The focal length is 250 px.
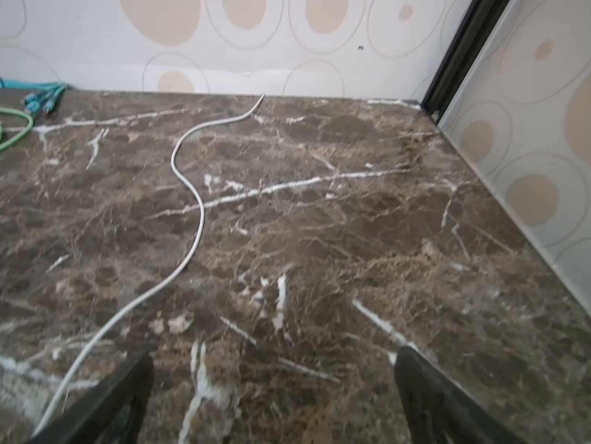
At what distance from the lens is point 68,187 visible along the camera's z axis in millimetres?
218

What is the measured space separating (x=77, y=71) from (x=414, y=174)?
49.5 centimetres

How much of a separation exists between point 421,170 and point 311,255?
177 mm

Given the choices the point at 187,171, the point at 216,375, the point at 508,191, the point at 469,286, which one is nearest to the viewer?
the point at 216,375

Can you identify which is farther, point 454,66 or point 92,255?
point 454,66

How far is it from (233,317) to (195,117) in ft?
0.829

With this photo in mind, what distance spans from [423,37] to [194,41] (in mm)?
337

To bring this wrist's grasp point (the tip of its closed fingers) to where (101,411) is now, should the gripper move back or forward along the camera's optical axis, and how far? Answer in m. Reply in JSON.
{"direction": "back", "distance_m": 0.030}

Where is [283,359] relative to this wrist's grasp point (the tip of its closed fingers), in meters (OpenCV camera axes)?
(0.001, 0.032, 0.064)

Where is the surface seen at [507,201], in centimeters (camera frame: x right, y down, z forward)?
(27.0, -2.5, 34.4)

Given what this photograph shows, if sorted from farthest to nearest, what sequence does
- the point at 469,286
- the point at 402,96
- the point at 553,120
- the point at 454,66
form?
the point at 402,96, the point at 454,66, the point at 553,120, the point at 469,286

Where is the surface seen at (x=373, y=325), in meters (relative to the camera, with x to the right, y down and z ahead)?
(0.053, 0.068, 0.180)

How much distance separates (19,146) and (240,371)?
325mm

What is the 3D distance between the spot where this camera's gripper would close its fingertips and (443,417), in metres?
0.055

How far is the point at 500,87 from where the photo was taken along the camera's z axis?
0.353 metres

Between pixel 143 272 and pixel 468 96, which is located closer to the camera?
pixel 143 272

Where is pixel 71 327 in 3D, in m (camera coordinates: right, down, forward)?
(-0.147, 0.065, 0.150)

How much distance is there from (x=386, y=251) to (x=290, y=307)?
0.318 feet

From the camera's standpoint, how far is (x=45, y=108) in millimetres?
281

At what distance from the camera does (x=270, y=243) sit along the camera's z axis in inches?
8.25

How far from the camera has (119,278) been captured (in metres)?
0.173

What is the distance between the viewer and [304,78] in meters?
0.400

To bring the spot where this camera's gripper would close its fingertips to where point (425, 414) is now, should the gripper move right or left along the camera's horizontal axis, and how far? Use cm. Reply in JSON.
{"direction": "right", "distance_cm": 5.0}

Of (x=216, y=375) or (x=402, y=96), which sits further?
(x=402, y=96)

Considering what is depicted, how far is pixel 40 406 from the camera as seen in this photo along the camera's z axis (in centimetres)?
12.5

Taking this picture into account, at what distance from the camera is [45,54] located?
1.070 ft

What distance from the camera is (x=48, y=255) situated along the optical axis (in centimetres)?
17.6
